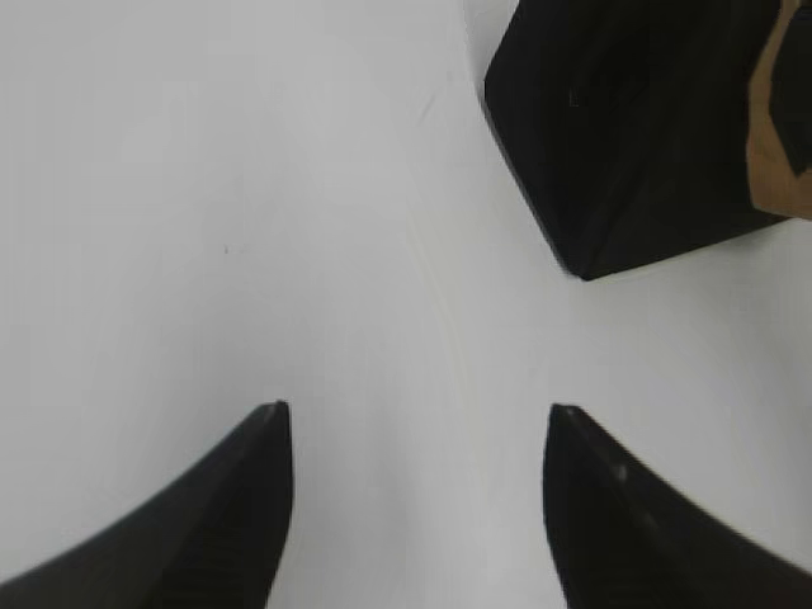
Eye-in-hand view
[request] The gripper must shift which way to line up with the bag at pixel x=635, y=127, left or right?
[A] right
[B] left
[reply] A
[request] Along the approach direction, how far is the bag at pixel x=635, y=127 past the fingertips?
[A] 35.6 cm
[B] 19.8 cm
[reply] B
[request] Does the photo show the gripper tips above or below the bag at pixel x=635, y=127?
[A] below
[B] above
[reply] A
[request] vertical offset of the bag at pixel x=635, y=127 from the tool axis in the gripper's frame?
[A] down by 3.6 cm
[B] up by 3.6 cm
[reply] B
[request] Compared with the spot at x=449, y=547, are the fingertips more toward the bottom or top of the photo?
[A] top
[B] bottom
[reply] A
